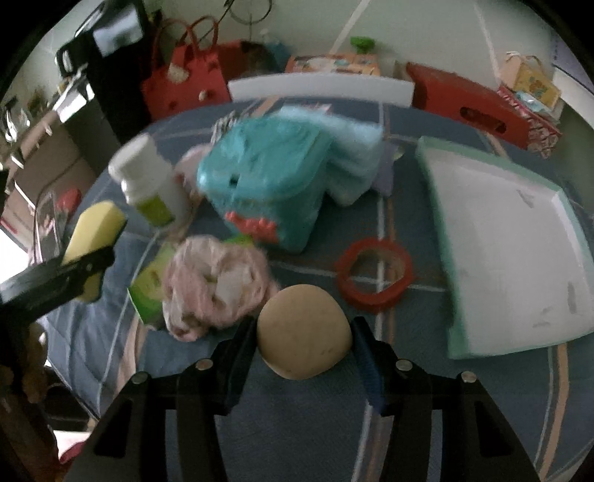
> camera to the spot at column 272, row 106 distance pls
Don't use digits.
three hundred thirty-seven millimetres
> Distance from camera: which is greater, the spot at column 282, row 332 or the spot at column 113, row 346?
the spot at column 113, row 346
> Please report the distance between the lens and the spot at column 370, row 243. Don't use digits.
one hundred sixty-eight millimetres
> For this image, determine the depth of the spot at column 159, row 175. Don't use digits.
one hundred seventy millimetres
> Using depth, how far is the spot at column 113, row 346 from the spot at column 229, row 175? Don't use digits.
one hundred ninety-nine millimetres
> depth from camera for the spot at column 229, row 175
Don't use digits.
one hundred twenty-three millimetres
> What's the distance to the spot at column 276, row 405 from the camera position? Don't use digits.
one hundred thirty-one millimetres
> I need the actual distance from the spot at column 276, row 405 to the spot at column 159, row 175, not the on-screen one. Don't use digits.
two hundred twelve millimetres
